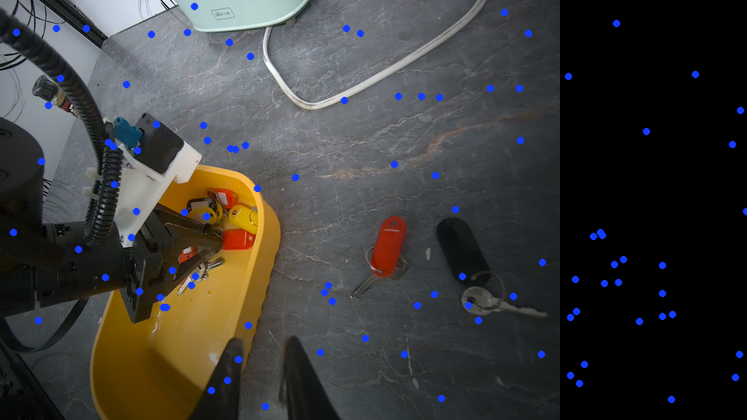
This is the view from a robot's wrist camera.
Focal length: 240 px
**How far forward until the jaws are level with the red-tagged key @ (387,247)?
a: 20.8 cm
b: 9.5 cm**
b: 9.5 cm

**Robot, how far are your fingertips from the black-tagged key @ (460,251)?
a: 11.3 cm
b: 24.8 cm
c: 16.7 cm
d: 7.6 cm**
c: 16.7 cm

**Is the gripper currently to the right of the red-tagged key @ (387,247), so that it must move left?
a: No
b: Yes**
a: No

